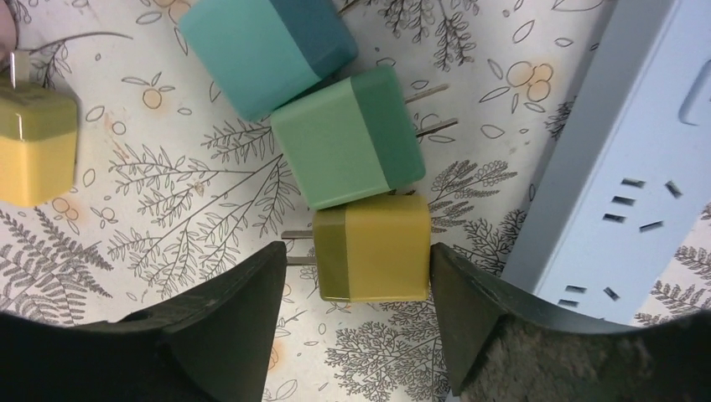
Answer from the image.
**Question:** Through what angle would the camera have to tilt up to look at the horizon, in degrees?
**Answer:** 67

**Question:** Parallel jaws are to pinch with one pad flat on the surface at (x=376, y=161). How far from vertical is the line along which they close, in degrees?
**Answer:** 1

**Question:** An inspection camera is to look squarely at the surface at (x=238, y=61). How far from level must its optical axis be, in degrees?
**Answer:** 84

